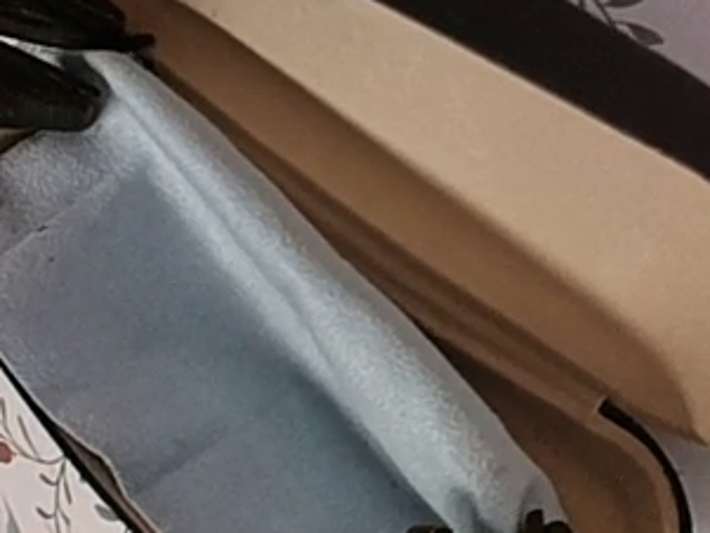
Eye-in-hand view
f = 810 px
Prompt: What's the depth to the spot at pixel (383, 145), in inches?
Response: Approximately 4.7 inches.

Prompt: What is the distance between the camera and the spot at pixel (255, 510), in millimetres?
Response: Approximately 116 millimetres.

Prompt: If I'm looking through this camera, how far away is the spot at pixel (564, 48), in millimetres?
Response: Approximately 79 millimetres.

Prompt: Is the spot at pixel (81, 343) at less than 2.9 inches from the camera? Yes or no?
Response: No.

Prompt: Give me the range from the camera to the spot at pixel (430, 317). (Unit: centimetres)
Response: Approximately 11.9 centimetres.

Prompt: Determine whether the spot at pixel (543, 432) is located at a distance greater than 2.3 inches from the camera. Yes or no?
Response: Yes.

